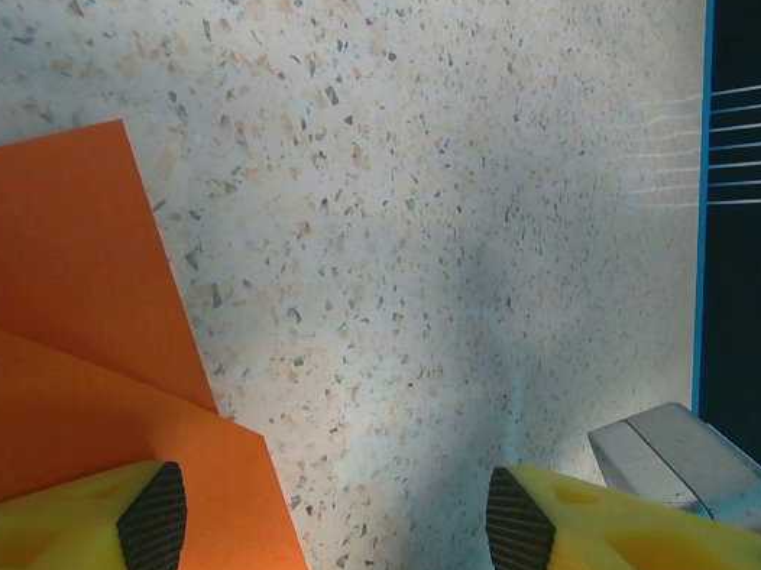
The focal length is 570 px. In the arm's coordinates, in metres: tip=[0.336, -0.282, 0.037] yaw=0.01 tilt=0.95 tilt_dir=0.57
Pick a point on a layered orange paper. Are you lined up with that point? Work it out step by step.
Layered orange paper: at (32, 363)
Going straight down, the gripper lands at: (244, 460)
Gap right in the picture ≈ -0.039 m
Gap up in the picture ≈ 0.023 m
Picture right, in the arm's axes = (cos(yaw), sin(yaw)) = (cos(0.01), sin(0.01)) = (1.000, 0.010)
Picture up, in the arm's axes = (-sin(yaw), cos(yaw)) = (-0.010, 1.000)
Move = gap right · picture right + gap up · picture up = -0.039 · (1.000, 0.010) + 0.023 · (-0.010, 1.000) = (-0.039, 0.023) m
Target = tip + move = (0.336, -0.282) + (-0.039, 0.023) = (0.297, -0.259) m
Length of the move = √((-0.039)² + 0.023²) = 0.045 m
Lined up (within 0.02 m)? 0.045 ≥ 0.02, so no
